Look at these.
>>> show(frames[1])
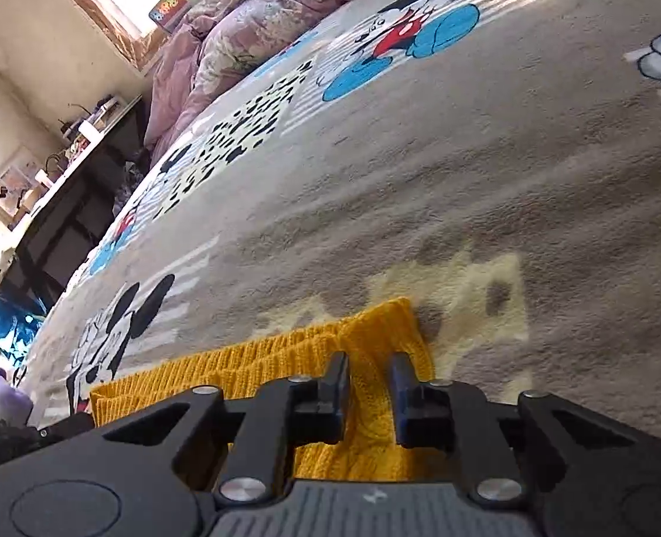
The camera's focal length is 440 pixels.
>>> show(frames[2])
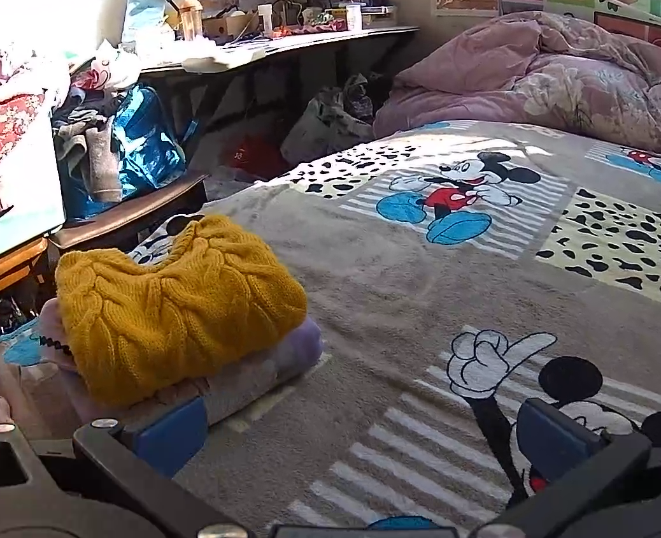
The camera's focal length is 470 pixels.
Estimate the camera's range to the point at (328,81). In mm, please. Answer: 1946 millimetres.
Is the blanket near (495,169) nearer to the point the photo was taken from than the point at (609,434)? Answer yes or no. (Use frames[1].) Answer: No.
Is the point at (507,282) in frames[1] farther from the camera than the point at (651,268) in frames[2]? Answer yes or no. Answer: No.
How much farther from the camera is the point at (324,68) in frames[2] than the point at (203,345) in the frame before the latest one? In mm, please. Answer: 1667 millimetres.
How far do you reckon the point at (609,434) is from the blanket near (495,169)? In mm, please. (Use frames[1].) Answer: 148 millimetres.
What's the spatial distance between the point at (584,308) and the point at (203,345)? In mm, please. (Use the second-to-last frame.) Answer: 226 millimetres.
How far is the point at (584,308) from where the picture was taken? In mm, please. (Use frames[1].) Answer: 117 millimetres.
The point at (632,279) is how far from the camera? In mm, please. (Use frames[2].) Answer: 518 millimetres.
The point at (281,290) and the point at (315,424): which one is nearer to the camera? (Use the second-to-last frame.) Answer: The point at (315,424).
